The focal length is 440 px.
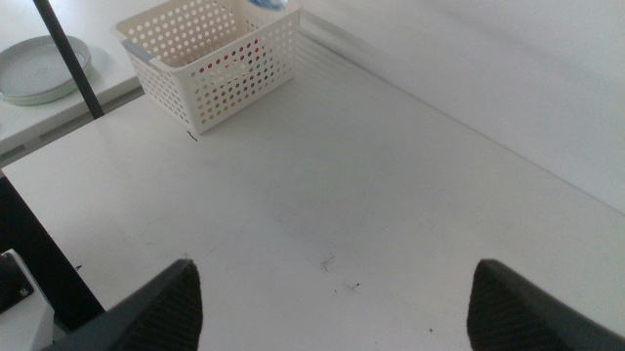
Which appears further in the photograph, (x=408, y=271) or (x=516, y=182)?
(x=516, y=182)

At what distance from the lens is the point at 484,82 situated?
70.6 cm

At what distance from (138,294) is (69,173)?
70.4 cm

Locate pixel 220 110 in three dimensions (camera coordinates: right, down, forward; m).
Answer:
(-0.156, -0.109, 0.747)

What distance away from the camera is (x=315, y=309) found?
0.558 m

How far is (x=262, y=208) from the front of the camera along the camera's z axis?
25.90 inches

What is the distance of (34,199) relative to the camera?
674 millimetres

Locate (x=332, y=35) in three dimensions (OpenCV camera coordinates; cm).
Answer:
(4.1, -28.7, 91.1)

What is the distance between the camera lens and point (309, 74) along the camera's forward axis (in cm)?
86.2

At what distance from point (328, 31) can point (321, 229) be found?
0.470m

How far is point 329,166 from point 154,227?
0.280 metres

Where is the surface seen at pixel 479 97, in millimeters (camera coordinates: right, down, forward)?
(275, -127, 732)

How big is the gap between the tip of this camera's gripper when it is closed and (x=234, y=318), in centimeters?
46.8

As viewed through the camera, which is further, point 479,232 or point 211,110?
point 211,110

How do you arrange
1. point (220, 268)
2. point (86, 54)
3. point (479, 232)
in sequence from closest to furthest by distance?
1. point (220, 268)
2. point (479, 232)
3. point (86, 54)

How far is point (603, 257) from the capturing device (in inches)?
24.02

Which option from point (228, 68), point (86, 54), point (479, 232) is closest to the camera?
point (479, 232)

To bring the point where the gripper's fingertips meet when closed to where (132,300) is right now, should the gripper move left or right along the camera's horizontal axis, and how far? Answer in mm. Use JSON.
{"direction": "left", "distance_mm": 44}

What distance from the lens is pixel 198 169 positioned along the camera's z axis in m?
0.707

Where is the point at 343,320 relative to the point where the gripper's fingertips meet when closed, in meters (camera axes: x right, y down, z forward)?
(0.032, 0.149, 0.431)

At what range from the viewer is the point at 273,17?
0.810 m

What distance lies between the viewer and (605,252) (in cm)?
61.6

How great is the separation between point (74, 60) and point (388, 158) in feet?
1.694

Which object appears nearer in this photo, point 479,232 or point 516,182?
point 479,232

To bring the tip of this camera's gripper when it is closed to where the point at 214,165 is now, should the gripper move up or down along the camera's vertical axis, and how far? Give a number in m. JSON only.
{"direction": "up", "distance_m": 0.047}

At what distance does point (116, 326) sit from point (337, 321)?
49.6 cm

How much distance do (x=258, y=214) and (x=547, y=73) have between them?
45.4 cm
